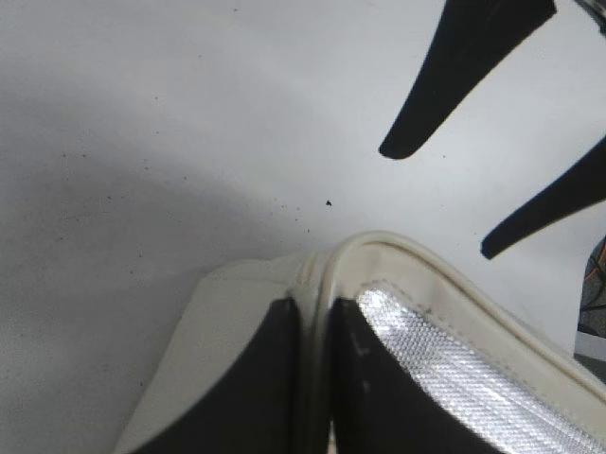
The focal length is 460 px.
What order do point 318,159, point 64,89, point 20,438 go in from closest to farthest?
1. point 20,438
2. point 64,89
3. point 318,159

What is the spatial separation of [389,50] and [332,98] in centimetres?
5.6

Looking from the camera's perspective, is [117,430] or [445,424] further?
[117,430]

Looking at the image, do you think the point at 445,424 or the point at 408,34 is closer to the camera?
the point at 445,424

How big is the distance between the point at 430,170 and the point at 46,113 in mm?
219

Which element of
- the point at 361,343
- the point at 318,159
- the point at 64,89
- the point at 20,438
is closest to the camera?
the point at 361,343

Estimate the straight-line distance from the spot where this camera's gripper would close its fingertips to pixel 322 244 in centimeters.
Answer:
14.6

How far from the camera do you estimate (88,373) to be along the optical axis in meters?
0.22

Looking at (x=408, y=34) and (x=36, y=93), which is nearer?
(x=36, y=93)

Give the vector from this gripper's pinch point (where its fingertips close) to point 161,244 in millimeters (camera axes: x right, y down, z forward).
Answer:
(-75, -19, 118)

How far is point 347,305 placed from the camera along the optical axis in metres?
0.11

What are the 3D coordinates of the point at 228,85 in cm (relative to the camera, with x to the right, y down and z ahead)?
(-4.2, -7.2, 26.6)

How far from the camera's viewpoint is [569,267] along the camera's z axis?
1.057ft

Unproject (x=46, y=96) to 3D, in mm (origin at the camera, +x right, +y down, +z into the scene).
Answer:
(-127, -57, 234)

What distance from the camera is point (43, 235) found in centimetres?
22.2

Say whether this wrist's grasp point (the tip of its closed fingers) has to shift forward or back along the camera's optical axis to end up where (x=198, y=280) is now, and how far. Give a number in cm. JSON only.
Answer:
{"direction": "forward", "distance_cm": 12.0}

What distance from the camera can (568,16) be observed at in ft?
1.20

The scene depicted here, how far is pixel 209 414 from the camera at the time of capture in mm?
71

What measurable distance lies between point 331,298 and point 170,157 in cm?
16.1

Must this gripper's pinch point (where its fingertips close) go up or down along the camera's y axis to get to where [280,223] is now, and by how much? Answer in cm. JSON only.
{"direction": "up", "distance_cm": 2.9}

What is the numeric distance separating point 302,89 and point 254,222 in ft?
0.29

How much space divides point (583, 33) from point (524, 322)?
235mm

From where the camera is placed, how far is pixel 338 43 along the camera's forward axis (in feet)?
0.96

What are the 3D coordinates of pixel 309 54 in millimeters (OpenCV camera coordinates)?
(4, -96, 286)

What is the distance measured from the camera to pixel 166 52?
258 millimetres

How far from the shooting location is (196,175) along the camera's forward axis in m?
0.25

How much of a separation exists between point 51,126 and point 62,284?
0.08 metres
